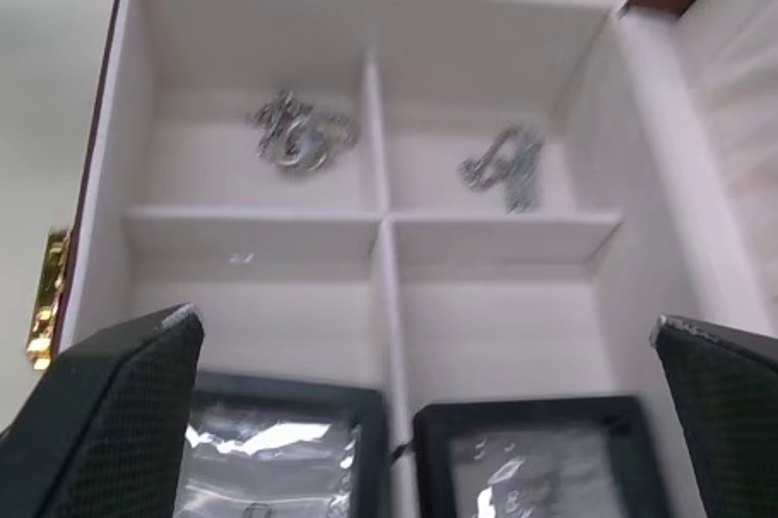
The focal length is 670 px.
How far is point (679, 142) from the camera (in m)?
0.21
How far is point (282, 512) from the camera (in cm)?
16.4
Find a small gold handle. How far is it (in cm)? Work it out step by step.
Pixel: (52, 276)
Edge pixels: (36, 370), (59, 230)
Size in pixels = sqrt((59 - 36)**2 + (370 - 230)**2) = 142 px
Real size ~ 3.6 cm
Depth = focal length * real size / size in pixels = 670 * 3.6 / 142 = 17.0 cm
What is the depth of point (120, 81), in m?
0.19
